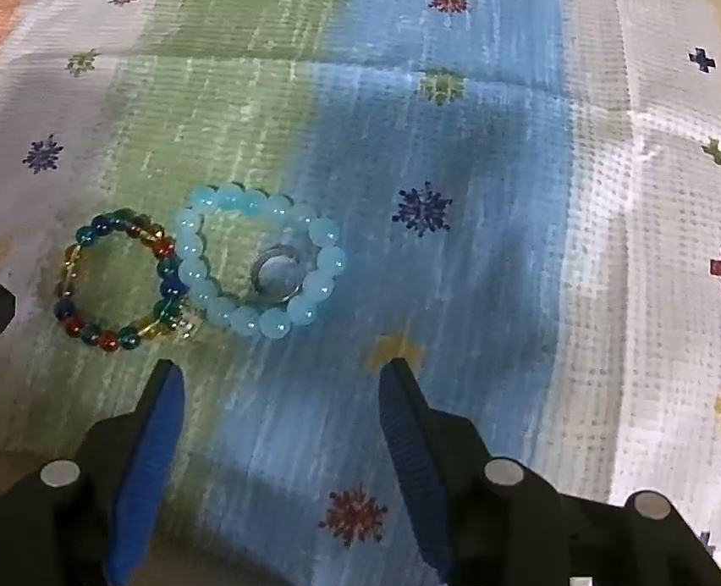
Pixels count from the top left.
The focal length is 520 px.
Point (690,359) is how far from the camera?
About 17.8 centimeters
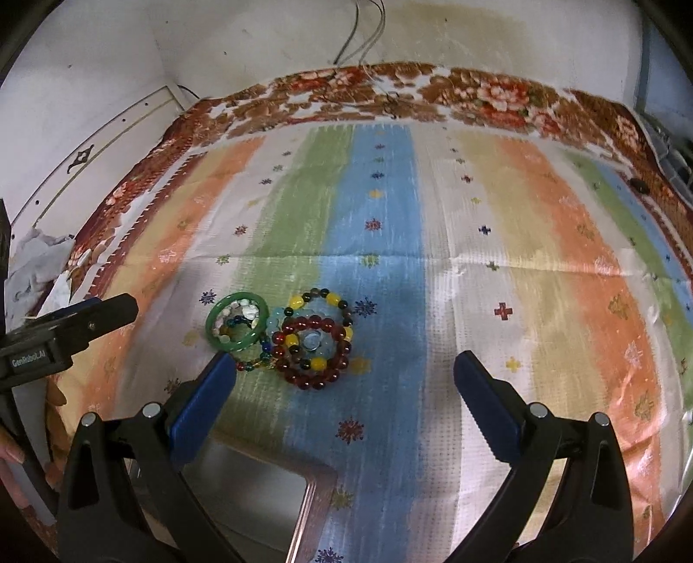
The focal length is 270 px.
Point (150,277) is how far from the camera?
About 33.3 centimeters
